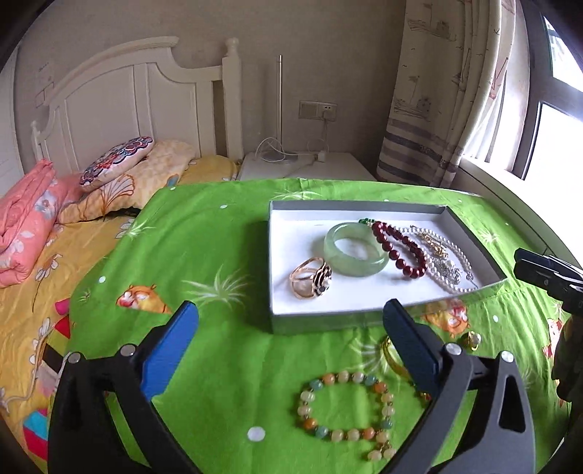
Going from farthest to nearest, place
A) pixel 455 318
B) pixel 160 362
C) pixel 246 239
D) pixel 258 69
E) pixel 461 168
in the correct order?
1. pixel 258 69
2. pixel 461 168
3. pixel 246 239
4. pixel 455 318
5. pixel 160 362

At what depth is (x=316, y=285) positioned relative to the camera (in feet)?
0.63

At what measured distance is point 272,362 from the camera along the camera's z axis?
0.517 ft

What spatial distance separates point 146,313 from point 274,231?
0.577 ft

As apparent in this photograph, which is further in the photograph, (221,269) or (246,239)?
(246,239)

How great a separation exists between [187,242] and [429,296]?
0.29 m

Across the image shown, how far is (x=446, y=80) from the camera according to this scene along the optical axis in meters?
0.48

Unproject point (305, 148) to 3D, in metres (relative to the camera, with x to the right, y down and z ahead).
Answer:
(0.071, -0.438, 1.017)

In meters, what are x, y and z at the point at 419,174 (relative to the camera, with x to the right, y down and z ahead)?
(0.496, -0.252, 0.736)

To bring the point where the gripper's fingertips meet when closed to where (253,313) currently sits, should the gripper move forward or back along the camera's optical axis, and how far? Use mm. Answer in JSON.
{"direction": "forward", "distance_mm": 63}

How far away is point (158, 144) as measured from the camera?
0.81m

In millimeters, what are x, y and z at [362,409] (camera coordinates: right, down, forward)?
(53, 126, 126)

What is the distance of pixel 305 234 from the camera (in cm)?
27.6

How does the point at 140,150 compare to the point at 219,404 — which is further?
the point at 140,150

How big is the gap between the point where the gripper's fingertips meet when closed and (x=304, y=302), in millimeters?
75

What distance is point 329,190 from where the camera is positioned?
1.231 ft

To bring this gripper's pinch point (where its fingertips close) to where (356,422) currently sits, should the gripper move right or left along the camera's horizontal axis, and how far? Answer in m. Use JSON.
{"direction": "right", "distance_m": 0.048}

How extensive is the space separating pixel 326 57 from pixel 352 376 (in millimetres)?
1094

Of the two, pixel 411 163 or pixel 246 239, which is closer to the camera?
pixel 246 239

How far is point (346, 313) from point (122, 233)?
682 mm

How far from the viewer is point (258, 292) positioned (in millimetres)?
211

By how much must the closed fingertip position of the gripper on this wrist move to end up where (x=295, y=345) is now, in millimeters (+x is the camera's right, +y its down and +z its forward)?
(4, 52, 40)

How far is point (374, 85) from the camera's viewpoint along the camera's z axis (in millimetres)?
825

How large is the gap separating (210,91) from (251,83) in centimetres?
18.4

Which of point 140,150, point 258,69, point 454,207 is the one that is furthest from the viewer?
point 258,69

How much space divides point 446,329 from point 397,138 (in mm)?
757

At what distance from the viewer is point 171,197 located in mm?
356
